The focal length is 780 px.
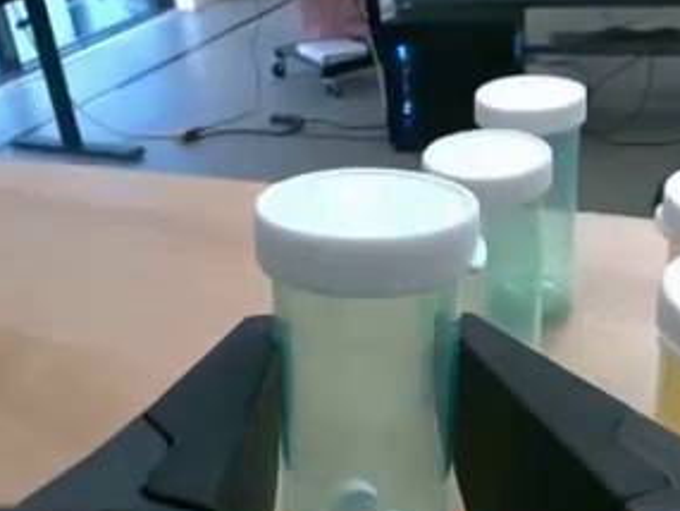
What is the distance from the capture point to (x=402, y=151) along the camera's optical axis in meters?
2.859

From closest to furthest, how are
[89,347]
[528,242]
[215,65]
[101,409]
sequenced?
[528,242], [101,409], [89,347], [215,65]

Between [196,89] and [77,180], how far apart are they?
346.5cm

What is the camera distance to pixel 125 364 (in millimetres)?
216

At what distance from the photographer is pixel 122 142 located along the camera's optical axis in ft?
10.391

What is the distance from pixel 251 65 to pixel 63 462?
12.824 ft

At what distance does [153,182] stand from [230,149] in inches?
108.47

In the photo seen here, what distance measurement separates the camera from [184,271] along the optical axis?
0.259 metres

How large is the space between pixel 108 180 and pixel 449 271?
0.270 m

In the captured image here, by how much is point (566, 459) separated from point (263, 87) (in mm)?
3648

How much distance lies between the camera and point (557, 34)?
117.00 inches

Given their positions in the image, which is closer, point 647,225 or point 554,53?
point 647,225

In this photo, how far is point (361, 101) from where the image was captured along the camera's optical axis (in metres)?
3.326

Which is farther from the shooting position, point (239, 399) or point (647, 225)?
point (647, 225)

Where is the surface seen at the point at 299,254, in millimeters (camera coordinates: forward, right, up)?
(89, -5, 0)

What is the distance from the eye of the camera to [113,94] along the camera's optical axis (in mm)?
3718

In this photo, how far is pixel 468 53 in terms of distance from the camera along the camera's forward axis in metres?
2.596

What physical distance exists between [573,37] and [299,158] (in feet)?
3.713

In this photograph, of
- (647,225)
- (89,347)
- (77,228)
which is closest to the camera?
(89,347)

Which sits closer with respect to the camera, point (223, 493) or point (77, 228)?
point (223, 493)

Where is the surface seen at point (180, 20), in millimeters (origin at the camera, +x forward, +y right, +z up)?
(4809, -1021, 1497)

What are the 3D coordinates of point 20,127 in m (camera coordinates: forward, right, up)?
(3.441, -1.467, 0.584)

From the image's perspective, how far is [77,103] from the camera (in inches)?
143.91
